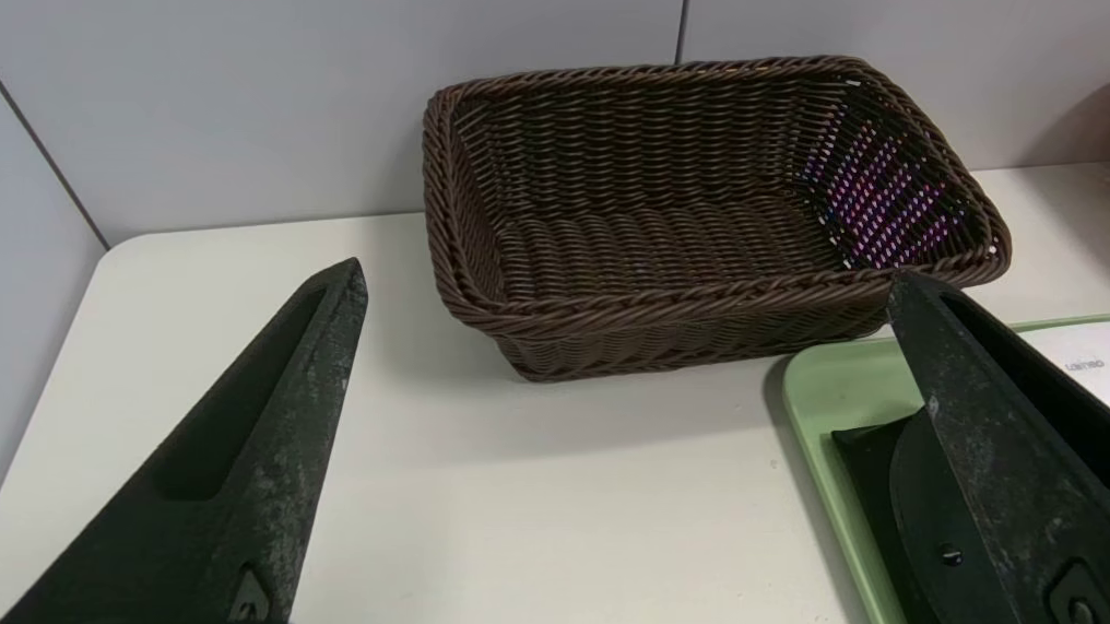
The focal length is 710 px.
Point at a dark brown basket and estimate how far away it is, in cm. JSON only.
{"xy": [681, 208], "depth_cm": 50.6}
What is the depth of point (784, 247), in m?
0.48
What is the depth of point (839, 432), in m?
0.39
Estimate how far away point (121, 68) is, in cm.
40.5
